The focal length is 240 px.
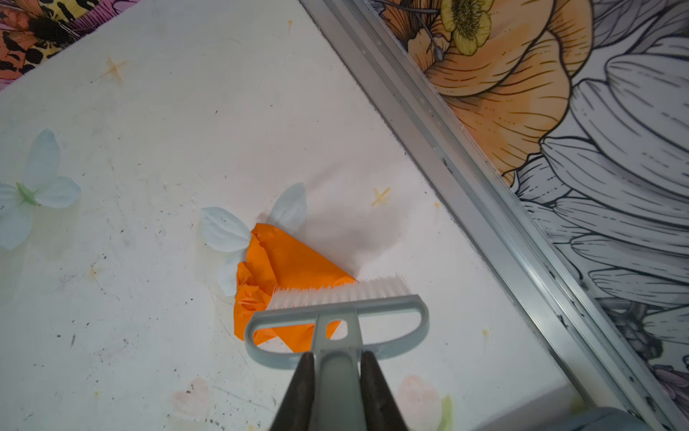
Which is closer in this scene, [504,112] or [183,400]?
[183,400]

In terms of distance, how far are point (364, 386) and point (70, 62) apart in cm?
40.3

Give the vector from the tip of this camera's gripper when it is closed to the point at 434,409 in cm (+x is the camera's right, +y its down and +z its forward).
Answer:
(8.6, 9.8, 11.6)

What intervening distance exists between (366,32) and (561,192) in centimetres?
26.3

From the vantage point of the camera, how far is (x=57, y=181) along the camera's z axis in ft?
0.789

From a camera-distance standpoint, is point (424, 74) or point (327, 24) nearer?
point (327, 24)

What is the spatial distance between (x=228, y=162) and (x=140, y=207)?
0.094 m

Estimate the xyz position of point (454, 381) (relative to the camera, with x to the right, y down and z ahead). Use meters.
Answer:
(0.104, 0.127, 0.213)

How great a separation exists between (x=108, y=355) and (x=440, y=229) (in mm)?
325

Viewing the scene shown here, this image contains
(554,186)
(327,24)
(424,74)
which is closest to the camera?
(554,186)

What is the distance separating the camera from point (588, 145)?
192mm

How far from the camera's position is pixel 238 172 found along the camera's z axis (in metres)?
0.239

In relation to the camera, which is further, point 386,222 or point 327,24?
point 327,24

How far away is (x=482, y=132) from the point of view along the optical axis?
0.274m

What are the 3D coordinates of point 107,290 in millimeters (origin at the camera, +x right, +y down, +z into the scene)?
(-216, 55, 227)

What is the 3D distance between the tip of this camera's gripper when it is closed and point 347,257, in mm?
136

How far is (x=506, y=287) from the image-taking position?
22.4 centimetres

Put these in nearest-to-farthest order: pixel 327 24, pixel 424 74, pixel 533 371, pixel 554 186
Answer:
1. pixel 533 371
2. pixel 554 186
3. pixel 327 24
4. pixel 424 74

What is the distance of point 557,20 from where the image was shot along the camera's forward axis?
0.545 ft

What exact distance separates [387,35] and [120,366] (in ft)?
1.433

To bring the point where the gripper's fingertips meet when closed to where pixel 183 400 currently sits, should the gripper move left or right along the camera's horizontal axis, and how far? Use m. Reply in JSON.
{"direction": "left", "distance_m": 0.136}

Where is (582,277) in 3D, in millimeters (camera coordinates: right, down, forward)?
(267, 50, 262)

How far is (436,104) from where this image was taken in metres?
0.289

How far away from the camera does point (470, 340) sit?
217mm

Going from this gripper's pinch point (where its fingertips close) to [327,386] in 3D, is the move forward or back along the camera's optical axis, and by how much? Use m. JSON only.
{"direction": "back", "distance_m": 0.019}

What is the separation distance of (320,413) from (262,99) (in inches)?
10.22

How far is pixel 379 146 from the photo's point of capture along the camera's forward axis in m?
0.240
